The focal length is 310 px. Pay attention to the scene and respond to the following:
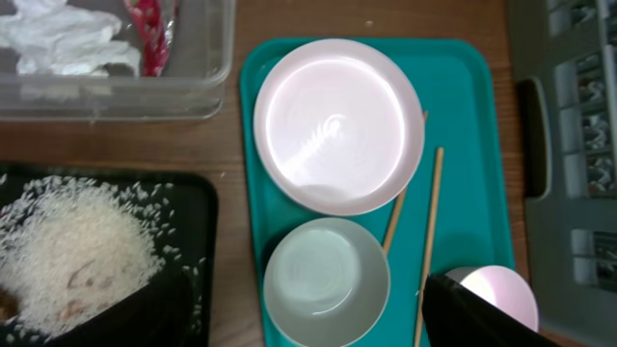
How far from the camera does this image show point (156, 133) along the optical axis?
304mm

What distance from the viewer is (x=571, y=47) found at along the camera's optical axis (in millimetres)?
353

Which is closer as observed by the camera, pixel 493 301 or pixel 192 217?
pixel 192 217

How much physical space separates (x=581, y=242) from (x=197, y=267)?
413 mm

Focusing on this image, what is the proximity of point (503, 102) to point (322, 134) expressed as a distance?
0.26 meters

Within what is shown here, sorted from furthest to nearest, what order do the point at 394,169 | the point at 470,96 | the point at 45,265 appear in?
the point at 470,96 → the point at 394,169 → the point at 45,265

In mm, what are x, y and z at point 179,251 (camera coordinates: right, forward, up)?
(-125, 301, -74)

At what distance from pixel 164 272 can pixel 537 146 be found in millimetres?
457

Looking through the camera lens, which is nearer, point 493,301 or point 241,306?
point 241,306

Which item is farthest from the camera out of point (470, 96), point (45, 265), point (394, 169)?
point (470, 96)

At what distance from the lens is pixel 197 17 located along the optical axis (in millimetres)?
317

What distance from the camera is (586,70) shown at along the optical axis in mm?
339

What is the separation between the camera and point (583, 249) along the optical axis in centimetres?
34.2

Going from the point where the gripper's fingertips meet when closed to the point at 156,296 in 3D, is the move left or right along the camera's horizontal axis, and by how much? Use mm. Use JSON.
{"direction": "left", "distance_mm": 35}

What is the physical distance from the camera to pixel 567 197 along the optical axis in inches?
14.05

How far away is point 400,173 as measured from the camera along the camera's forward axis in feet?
1.15

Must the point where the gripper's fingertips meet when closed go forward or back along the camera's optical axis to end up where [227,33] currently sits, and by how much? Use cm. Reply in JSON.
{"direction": "forward", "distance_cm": 12.6}

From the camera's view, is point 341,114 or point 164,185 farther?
point 341,114

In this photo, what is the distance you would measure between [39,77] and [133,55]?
0.08 metres

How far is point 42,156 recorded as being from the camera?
0.28 m

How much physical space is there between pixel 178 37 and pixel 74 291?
0.26 meters

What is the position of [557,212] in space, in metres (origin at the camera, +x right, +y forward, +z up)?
(0.293, 0.367, -0.045)

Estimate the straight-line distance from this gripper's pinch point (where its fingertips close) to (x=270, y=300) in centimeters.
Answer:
20.8

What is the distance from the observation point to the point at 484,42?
41.0 centimetres

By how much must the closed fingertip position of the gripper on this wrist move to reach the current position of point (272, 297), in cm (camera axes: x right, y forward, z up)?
(-3.4, 19.6, -8.1)

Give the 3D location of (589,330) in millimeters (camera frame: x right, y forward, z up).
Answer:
(304, 337, -169)

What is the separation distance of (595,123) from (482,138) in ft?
0.35
